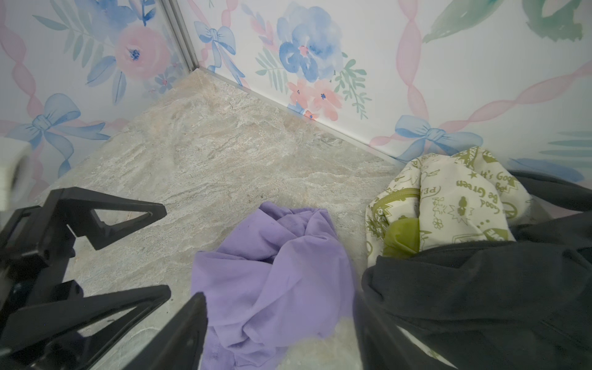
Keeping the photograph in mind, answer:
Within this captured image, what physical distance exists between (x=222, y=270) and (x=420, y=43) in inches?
16.99

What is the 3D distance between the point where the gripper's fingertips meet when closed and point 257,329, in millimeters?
181

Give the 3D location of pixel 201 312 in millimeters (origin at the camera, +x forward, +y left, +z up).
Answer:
(86, 33, -49)

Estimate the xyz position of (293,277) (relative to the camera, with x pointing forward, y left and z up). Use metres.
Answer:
(0.228, -0.014, -0.096)

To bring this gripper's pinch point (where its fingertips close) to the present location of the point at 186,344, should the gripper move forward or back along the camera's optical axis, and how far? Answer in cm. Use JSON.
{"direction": "back", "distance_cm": 2.1}

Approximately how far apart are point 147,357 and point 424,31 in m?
0.44

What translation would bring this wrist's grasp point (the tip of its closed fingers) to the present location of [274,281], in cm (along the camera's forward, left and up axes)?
(13.4, 0.6, -4.9)

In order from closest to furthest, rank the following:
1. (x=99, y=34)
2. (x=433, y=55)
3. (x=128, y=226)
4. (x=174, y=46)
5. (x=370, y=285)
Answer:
(x=128, y=226) → (x=370, y=285) → (x=433, y=55) → (x=99, y=34) → (x=174, y=46)

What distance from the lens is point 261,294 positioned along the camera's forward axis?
22.4 centimetres

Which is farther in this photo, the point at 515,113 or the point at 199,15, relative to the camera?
the point at 199,15

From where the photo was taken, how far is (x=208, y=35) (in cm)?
55.6

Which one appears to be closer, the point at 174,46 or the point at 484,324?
the point at 484,324

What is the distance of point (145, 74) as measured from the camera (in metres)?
0.58

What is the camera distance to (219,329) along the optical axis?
259 millimetres

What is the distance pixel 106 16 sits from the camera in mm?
461

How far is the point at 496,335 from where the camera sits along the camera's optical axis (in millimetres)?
231

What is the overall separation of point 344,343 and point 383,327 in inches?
12.17

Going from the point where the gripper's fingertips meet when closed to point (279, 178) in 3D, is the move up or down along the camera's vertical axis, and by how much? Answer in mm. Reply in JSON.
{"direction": "up", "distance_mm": 64}

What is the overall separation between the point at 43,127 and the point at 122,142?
14.2 centimetres

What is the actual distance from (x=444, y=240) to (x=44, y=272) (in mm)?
438

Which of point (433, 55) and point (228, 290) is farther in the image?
point (433, 55)

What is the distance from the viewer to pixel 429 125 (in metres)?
0.40

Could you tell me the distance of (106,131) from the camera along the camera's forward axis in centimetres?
56.1

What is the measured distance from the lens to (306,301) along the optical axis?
24.7cm

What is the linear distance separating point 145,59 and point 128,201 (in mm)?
537

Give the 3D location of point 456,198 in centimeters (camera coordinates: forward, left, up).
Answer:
(30.1, -25.6, -1.9)

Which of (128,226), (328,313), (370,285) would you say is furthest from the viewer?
(370,285)
